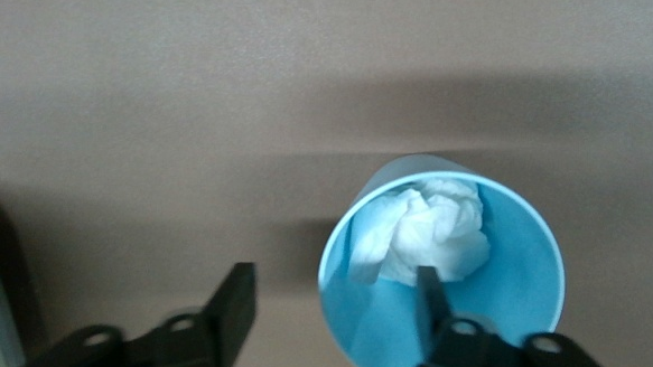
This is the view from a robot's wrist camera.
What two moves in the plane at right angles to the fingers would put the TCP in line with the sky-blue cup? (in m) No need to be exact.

right 0.07 m, up 0.01 m

